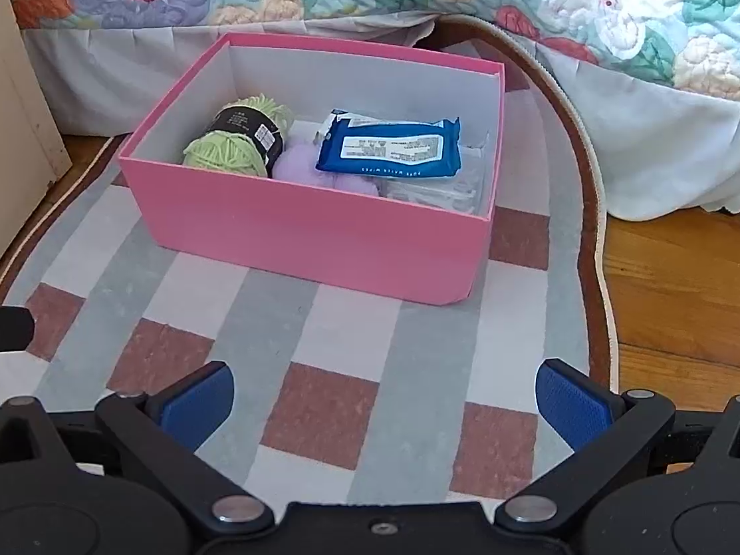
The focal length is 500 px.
If you nudge a selection box from the green yarn ball to the blue wipes pack on this image using arrow keys, do you press left or right? Answer: Right.
Imagine showing someone this image flipped left-to-right; which object would they see farther right, the green yarn ball or the blue wipes pack? Answer: The green yarn ball.
